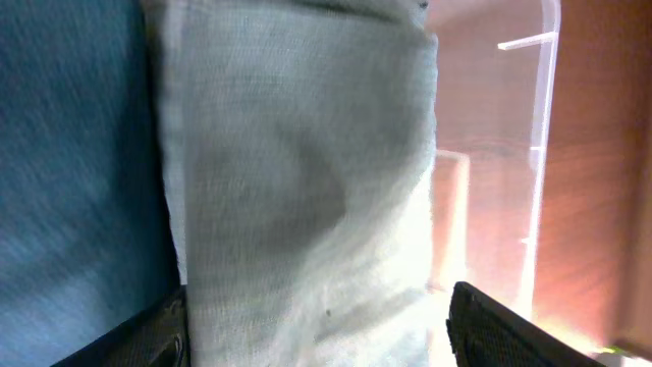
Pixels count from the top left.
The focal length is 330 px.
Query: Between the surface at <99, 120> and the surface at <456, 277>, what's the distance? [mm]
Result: 358
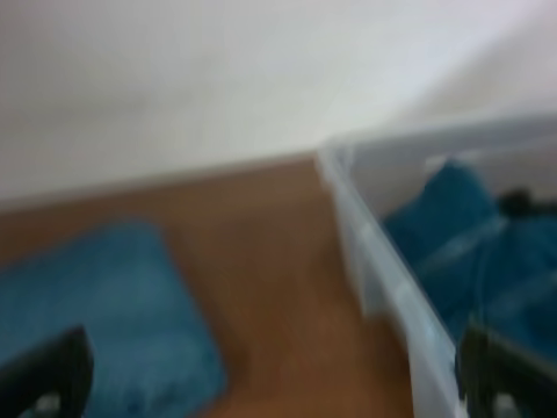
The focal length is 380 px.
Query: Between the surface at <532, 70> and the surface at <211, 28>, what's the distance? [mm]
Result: 513
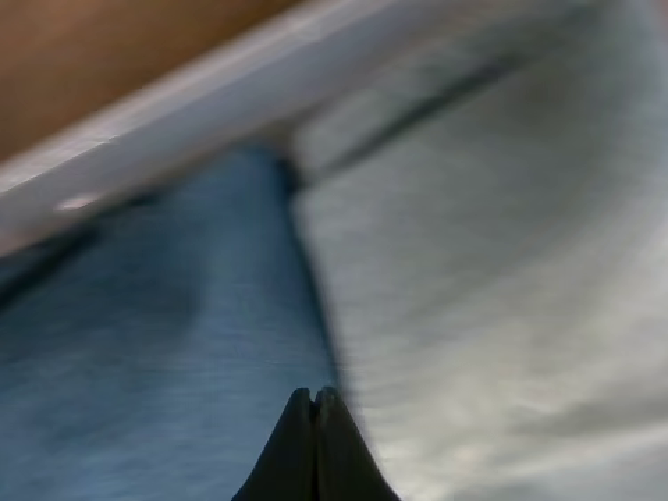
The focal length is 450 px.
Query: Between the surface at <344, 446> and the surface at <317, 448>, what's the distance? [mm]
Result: 4
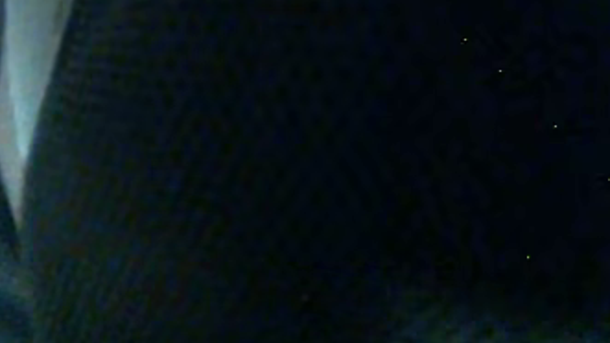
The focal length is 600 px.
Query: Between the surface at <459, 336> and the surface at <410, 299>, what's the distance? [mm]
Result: 6
